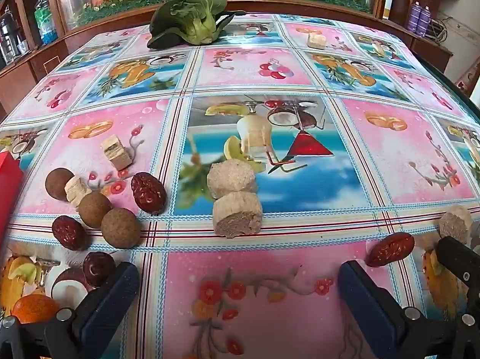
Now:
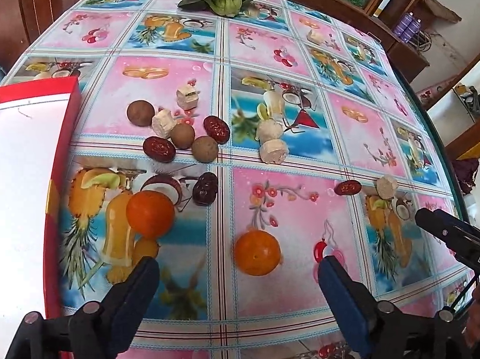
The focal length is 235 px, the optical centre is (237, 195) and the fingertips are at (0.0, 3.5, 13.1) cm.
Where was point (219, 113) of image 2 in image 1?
[163, 165]
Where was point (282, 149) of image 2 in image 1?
[242, 212]
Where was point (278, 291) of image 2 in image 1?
out of view
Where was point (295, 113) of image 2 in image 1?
[290, 140]
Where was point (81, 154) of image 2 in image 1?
[12, 239]
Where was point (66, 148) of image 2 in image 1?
out of view
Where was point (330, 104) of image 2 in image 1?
[347, 114]
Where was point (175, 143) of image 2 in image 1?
[86, 222]
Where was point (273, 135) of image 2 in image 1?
[232, 186]
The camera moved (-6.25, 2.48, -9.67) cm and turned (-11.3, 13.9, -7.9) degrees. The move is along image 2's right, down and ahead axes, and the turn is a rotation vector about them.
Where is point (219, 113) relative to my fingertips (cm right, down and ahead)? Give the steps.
In image 1: (163, 165)
Lens distortion: small
With the camera's turn undone = (163, 165) rotated by (11.3, -13.9, 7.9) degrees = (97, 93)
Parallax in x = 97 - 219 = -122 px
Pixels from centre = 97 - 237 = -140 px
Depth = (focal length · move right - pixels from centre · move ahead) / parallax = (235 · (-6.25) - (-140) · (-9.67)) / (-122) = (-1468.75 - 1353.8) / (-122) = -2822.55 / (-122) = 23.1 cm
Right of the camera ≈ -1.9 cm
Down from the camera ≈ -8.4 cm
Offset = (right, down, depth) - fingertips = (-1.9, -8.4, 23.1) - (0.0, 3.5, 13.1) = (-1.9, -11.9, 10.0) cm
Between the fingers? no
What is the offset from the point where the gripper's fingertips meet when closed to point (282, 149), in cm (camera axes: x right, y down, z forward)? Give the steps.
In image 1: (242, 212)
Lens distortion: small
With the camera's turn undone = (242, 212) rotated by (11.3, -13.9, 7.9) degrees = (185, 162)
Parallax in x = 185 - 282 = -97 px
Pixels from centre = 185 - 237 = -52 px
Depth = (focal length · move right - pixels from centre · move ahead) / parallax = (235 · (-6.25) - (-52) · (-9.67)) / (-97) = (-1468.75 - 502.84) / (-97) = -1971.59 / (-97) = 20.3 cm
Right of the camera = (x - centre x) · depth / focal length = (282 - 237) · 20.3 / 235 = 3.9 cm
Down from the camera = (y - centre y) · depth / focal length = (149 - 195) · 20.3 / 235 = -4.0 cm
Offset = (right, down, depth) - fingertips = (3.9, -4.0, 20.3) - (0.0, 3.5, 13.1) = (3.9, -7.5, 7.2) cm
Between the fingers? no
